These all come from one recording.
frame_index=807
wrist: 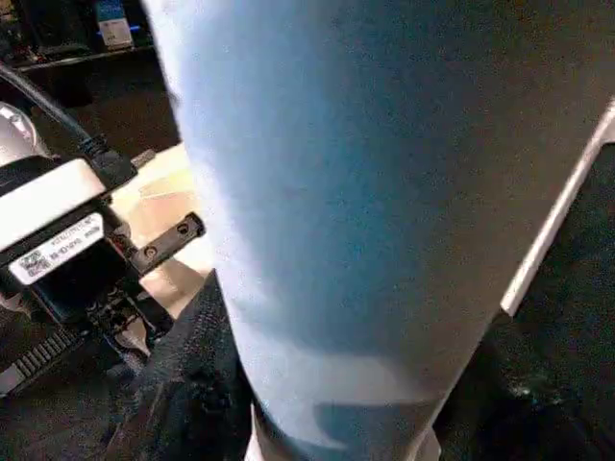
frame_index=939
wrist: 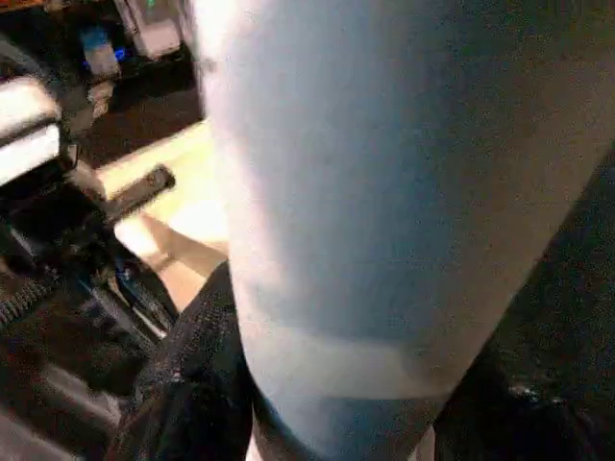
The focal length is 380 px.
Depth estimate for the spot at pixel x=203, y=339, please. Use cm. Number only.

7

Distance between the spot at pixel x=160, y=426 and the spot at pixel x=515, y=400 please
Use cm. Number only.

6

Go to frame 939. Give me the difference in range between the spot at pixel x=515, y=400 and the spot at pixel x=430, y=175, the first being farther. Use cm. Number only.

3

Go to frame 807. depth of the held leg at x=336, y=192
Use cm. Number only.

4

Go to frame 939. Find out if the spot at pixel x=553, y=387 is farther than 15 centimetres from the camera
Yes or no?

No.

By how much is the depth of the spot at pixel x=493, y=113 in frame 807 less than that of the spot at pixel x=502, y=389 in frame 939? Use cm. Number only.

3

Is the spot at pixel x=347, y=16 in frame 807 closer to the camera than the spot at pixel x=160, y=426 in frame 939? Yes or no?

Yes.

